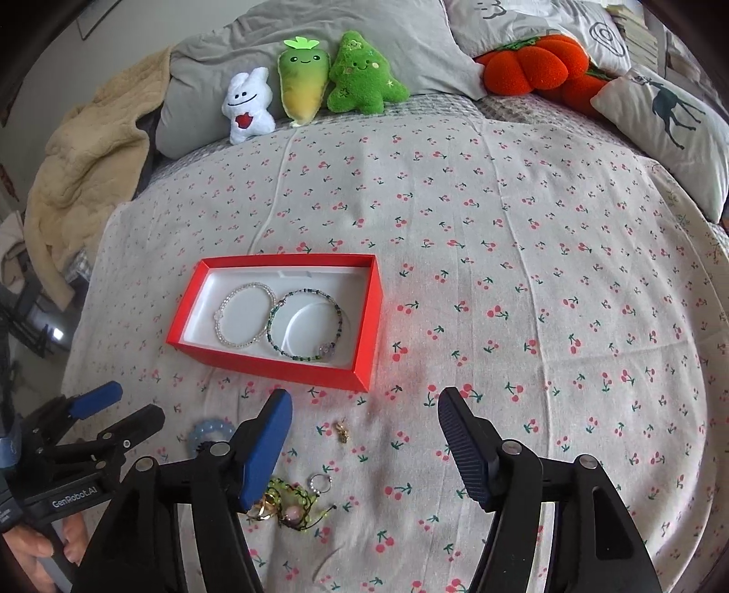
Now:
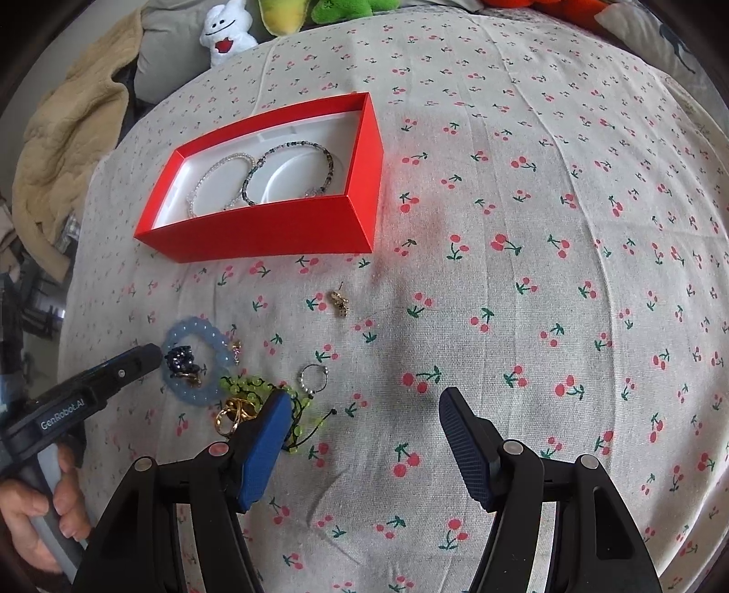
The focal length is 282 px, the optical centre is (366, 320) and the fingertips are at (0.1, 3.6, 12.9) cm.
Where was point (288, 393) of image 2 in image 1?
[301, 492]
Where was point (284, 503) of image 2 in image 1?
[295, 566]
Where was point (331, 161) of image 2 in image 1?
[341, 318]
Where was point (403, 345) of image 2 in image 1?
[387, 467]
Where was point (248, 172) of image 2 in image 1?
[271, 310]
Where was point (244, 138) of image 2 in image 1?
[266, 270]
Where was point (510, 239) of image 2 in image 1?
[475, 388]
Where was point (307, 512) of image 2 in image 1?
[313, 573]
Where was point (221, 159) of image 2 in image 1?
[244, 283]
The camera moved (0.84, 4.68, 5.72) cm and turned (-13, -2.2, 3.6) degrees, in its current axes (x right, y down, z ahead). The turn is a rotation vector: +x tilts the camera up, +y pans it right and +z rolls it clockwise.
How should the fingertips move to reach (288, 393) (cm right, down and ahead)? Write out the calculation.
In image 1: (301, 492)
Lens distortion: too large to triangulate
Estimated depth: about 14.7 cm
Right of the camera: about -4.3 cm
Down from the camera: about 4.0 cm
From the fingertips = (right, down, depth) - fingertips = (-4.3, 4.0, 14.7) - (0.1, 3.6, 12.9) = (-4.4, 0.4, 1.8) cm
Between the fingers? no
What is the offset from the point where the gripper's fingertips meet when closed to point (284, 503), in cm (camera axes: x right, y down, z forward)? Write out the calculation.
In image 1: (295, 566)
Lens distortion: too large to triangulate
Estimated depth: about 12.4 cm
Right of the camera: about -4.4 cm
Down from the camera: about 9.9 cm
From the fingertips = (right, down, depth) - fingertips = (-4.4, 9.9, 12.4) - (0.1, 3.6, 12.9) = (-4.5, 6.3, -0.5) cm
Between the fingers? no
